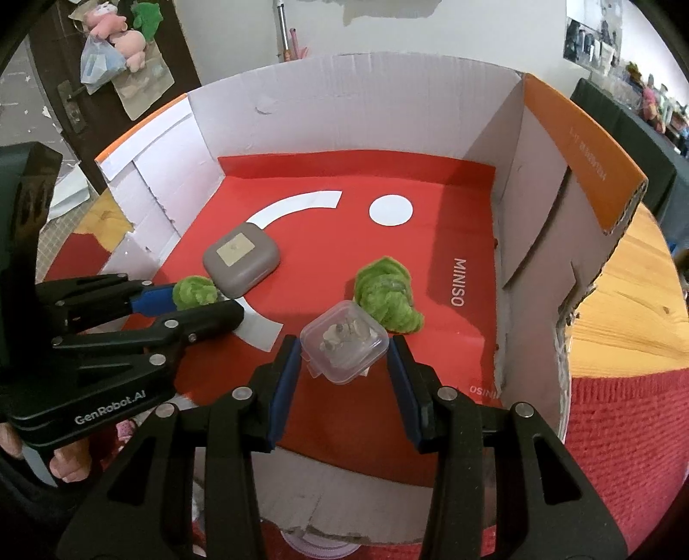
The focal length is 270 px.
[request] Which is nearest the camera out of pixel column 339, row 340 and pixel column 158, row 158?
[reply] pixel column 339, row 340
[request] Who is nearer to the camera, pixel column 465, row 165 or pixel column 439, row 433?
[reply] pixel column 439, row 433
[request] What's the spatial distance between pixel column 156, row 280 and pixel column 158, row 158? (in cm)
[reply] 10.4 cm
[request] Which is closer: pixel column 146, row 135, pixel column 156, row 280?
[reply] pixel column 146, row 135
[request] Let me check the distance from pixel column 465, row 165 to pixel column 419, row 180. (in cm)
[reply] 4.0 cm
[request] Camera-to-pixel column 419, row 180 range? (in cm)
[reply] 19.6 cm
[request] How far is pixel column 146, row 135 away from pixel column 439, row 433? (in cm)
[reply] 25.7 cm
